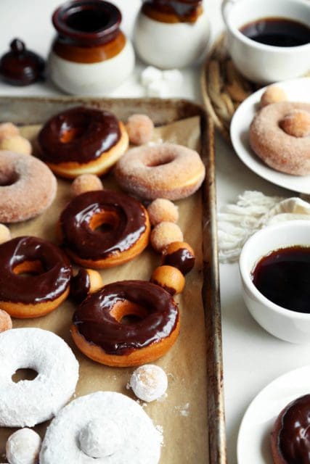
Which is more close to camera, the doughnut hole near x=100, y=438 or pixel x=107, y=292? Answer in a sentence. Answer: The doughnut hole near x=100, y=438 is in front.
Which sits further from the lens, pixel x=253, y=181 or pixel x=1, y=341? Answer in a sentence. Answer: Pixel x=253, y=181 is farther.
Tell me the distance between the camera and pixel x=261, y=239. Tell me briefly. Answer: 768 mm or so.
